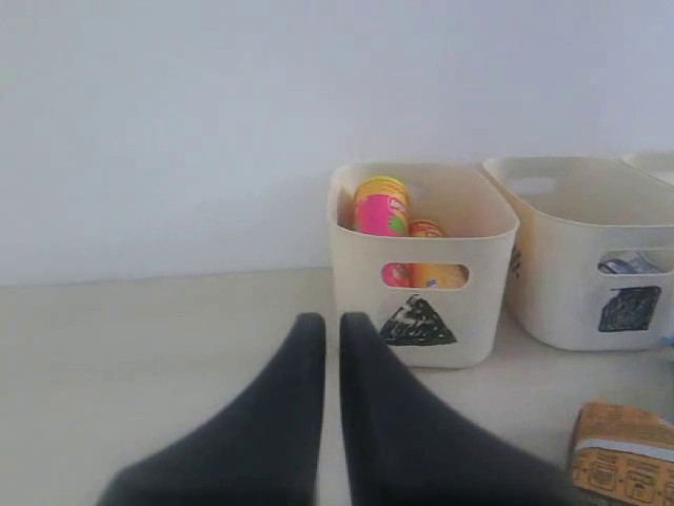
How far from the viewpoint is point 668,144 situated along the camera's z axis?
27.74 inches

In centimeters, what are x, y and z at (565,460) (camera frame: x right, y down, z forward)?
(18.0, 18.1, 41.1)

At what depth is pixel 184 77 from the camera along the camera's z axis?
597 millimetres

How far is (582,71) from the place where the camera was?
64.7 cm

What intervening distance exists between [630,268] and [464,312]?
0.648ft

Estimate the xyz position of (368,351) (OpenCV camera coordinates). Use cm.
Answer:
(0.6, 2.2, 9.3)

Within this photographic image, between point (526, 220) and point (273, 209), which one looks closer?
point (526, 220)

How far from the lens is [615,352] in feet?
1.75

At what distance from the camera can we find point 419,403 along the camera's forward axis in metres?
0.08

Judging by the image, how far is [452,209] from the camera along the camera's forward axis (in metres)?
0.66

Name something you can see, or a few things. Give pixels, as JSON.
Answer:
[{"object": "triangle bin", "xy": [421, 264]}]

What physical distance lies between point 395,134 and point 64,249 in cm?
44.5

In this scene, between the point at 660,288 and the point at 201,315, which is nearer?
the point at 660,288

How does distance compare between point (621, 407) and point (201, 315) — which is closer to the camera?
point (621, 407)

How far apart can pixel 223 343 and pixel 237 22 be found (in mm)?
352

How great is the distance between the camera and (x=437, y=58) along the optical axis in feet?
2.03

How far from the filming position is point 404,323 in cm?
48.4

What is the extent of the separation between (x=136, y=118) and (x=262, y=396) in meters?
0.60
